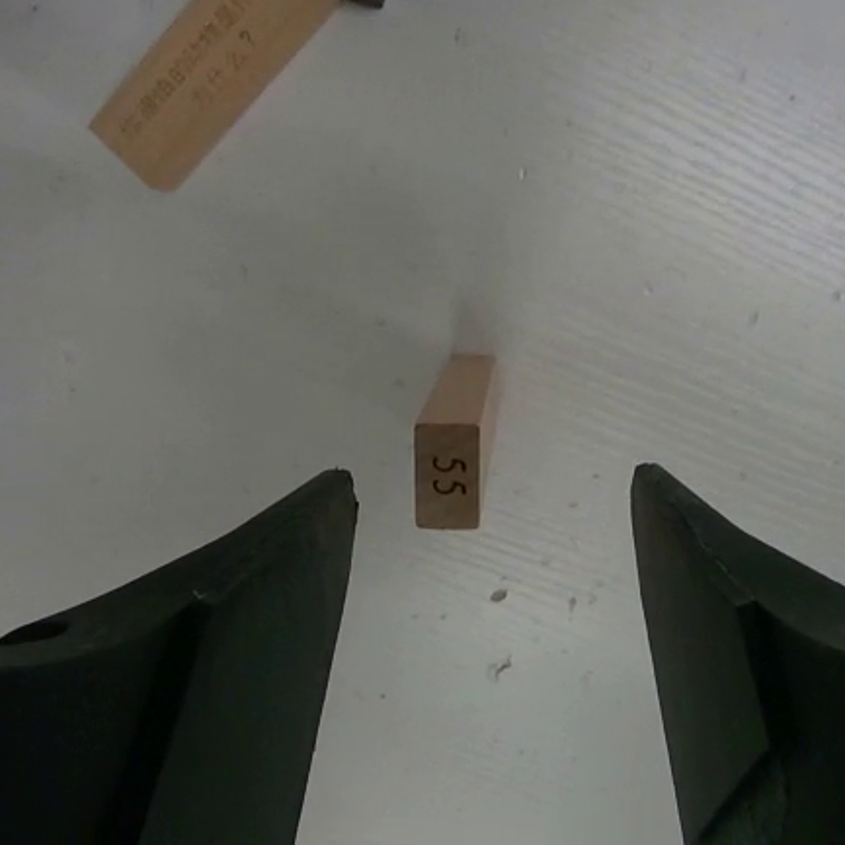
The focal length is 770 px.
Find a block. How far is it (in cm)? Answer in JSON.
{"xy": [461, 410], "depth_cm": 17.6}
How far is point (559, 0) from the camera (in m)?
0.214
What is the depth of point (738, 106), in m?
0.219
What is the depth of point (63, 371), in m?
0.241
